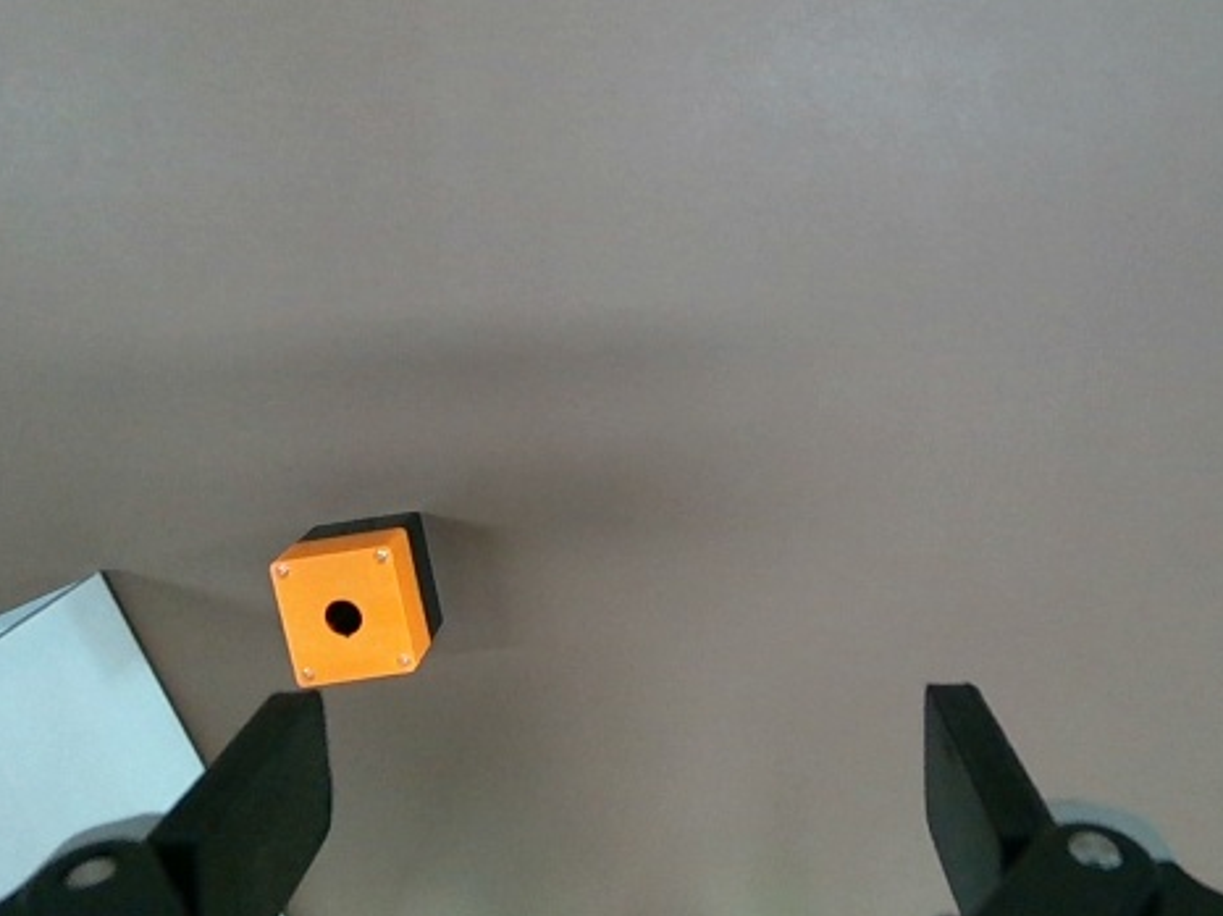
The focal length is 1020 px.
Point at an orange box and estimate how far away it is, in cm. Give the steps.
Location: (352, 583)
Edges: (281, 616), (433, 585)
Apparent size = √((433 − 281)² + (616 − 585)²) = 155 px
True size ≈ 8.7 cm
Distance from the camera = focal length × true size / apparent size = 1020 × 8.7 / 155 = 57.3 cm
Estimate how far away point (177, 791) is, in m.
0.62
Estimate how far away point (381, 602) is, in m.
0.58
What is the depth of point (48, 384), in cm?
62.6
